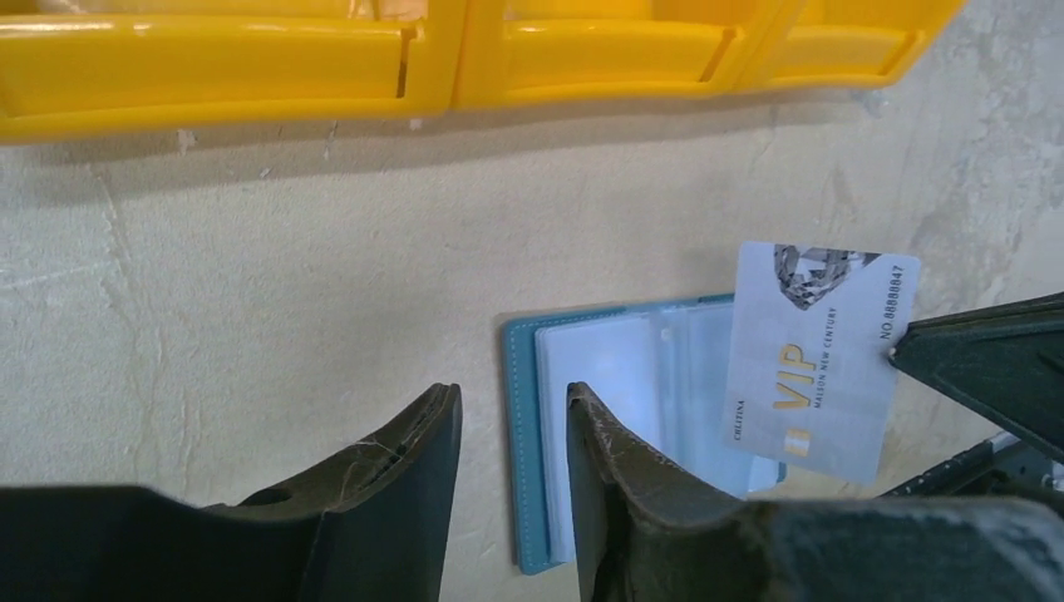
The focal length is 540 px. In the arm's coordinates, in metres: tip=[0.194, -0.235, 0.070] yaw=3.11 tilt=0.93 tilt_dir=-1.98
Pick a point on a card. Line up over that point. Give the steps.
Card: pixel (822, 297)
Spot straight below the gripper: (446, 374)
Offset right in the image ≈ 0.103 m
Offset up in the image ≈ 0.029 m
Image right, in the arm's axes = (cos(yaw), sin(yaw)) = (cos(3.11), sin(3.11)) = (-1.000, 0.032)
Image up, in the arm's axes = (-sin(yaw), cos(yaw)) = (-0.032, -1.000)
Move = offset right · image right + offset up · image up = 0.103 · (-1.000, 0.032) + 0.029 · (-0.032, -1.000) = (-0.104, -0.026) m
Goal = tip + move = (0.194, -0.235) + (-0.104, -0.026) = (0.090, -0.261) m
Distance to move = √((-0.104)² + (-0.026)²) = 0.107 m
Already lined up (within 0.02 m)? 0.107 ≥ 0.02, so no
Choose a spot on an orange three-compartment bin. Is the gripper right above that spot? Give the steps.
Orange three-compartment bin: pixel (116, 65)
Spot straight below the gripper: (446, 374)
Offset right in the image ≈ -0.093 m
Offset up in the image ≈ 0.078 m
Image right, in the arm's axes = (cos(yaw), sin(yaw)) = (cos(3.11), sin(3.11)) = (-1.000, 0.032)
Image up, in the arm's axes = (-sin(yaw), cos(yaw)) = (-0.032, -1.000)
Move = offset right · image right + offset up · image up = -0.093 · (-1.000, 0.032) + 0.078 · (-0.032, -1.000) = (0.091, -0.081) m
Goal = tip + move = (0.194, -0.235) + (0.091, -0.081) = (0.285, -0.316) m
Distance to move = √(0.091² + (-0.081)²) = 0.122 m
Lined up (within 0.02 m)? 0.122 ≥ 0.02, so no
